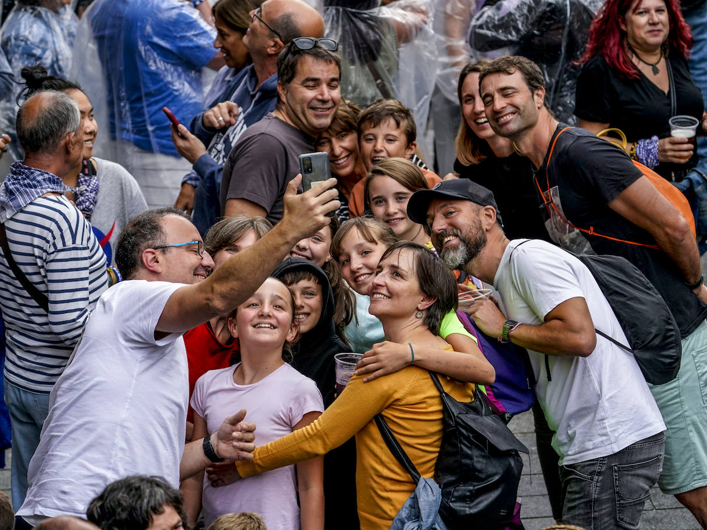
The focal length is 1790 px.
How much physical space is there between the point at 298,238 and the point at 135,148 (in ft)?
25.1

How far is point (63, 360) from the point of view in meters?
7.57

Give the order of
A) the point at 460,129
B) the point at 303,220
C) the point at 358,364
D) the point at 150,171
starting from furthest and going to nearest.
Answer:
the point at 150,171 > the point at 460,129 > the point at 358,364 > the point at 303,220

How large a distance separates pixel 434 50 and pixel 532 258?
7.20m

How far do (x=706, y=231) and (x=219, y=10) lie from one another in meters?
3.20

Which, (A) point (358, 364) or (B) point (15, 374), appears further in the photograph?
(B) point (15, 374)

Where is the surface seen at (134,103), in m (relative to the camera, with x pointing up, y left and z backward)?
(1.13, 1.53, -12.47)

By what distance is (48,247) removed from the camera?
7.21 meters

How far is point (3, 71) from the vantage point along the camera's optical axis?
12.5m

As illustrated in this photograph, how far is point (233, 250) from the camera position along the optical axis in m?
7.75

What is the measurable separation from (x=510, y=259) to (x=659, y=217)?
0.77m

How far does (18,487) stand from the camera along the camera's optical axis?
26.3ft

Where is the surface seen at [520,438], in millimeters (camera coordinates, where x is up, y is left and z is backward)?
(-1030, -990, -10581)

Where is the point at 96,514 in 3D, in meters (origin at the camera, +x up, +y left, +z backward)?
(-0.70, 0.72, -5.00)

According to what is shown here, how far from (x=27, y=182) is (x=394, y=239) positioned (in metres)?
1.71

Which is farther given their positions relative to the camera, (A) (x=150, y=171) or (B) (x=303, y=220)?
(A) (x=150, y=171)

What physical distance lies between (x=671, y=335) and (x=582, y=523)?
2.59 ft

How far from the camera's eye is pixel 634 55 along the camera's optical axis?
989 centimetres

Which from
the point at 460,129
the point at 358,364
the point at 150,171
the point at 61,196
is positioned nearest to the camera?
the point at 358,364

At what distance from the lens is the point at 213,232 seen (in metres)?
7.95

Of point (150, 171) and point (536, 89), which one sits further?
point (150, 171)

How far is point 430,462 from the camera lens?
618cm

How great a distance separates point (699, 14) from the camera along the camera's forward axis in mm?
13781
